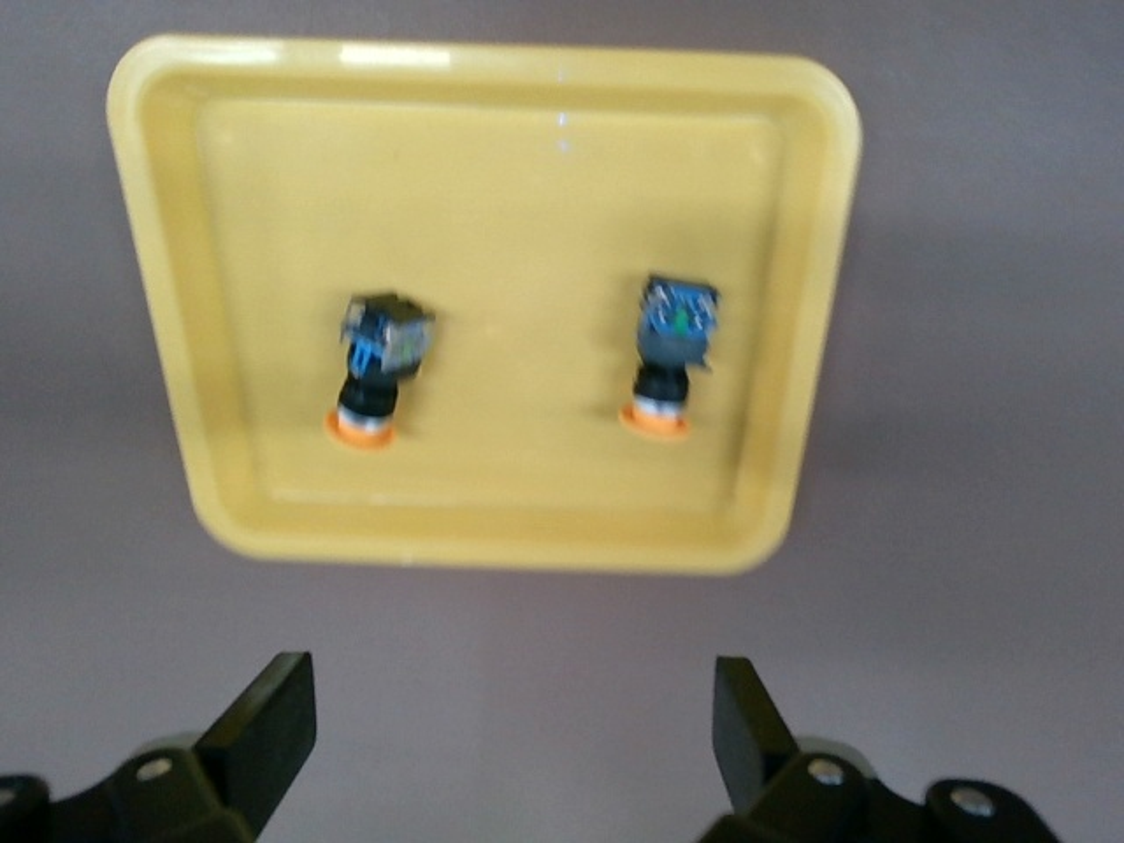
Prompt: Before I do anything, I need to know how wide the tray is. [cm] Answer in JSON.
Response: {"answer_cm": 33.8}

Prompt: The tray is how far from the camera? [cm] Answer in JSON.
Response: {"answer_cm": 33.9}

